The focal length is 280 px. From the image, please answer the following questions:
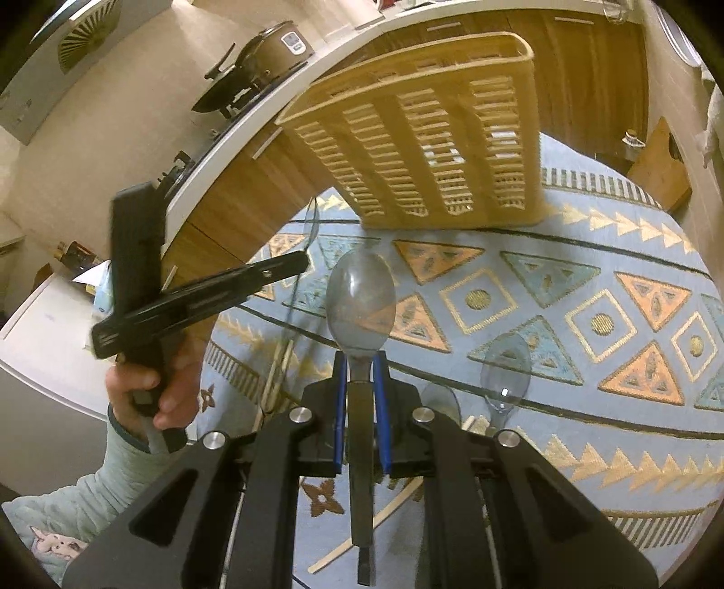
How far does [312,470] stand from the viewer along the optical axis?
67 mm

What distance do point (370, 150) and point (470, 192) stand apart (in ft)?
0.274

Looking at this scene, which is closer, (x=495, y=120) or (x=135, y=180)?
(x=495, y=120)

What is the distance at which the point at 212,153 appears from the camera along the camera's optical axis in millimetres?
566

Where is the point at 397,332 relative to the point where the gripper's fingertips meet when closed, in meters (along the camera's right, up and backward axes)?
(0.027, 0.007, -0.094)

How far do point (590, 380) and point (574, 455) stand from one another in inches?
2.04

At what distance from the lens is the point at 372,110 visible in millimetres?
150

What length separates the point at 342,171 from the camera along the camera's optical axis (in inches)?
8.59

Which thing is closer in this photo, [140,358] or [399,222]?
[140,358]

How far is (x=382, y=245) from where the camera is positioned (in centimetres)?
27.1

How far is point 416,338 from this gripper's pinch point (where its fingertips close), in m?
0.094

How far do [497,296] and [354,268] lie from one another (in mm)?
123

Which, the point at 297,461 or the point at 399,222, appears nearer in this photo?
the point at 297,461

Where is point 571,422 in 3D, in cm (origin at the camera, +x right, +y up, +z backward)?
(13.8, -8.3, -13.0)

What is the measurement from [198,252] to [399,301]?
58.7 cm

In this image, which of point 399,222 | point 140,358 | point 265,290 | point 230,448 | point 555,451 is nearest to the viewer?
point 230,448

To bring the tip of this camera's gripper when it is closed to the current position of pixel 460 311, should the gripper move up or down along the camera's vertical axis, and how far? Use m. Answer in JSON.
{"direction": "up", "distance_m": 0.024}

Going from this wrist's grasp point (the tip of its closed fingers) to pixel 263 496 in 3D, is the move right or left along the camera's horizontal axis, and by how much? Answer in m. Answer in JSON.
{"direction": "left", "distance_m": 0.024}

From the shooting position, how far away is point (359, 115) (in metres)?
0.156

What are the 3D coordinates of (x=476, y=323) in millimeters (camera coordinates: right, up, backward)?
(85, -21, -195)

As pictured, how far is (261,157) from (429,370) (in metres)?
0.703

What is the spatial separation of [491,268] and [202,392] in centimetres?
37.2

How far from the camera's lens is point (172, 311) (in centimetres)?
13.9

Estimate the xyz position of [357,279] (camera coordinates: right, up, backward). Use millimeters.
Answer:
(-2, 8, -134)

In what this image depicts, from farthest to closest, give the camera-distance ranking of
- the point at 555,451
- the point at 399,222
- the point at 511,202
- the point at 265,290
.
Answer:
the point at 265,290 > the point at 399,222 > the point at 511,202 > the point at 555,451

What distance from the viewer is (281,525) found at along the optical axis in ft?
0.137

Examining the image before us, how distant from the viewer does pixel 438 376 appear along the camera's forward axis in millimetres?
192
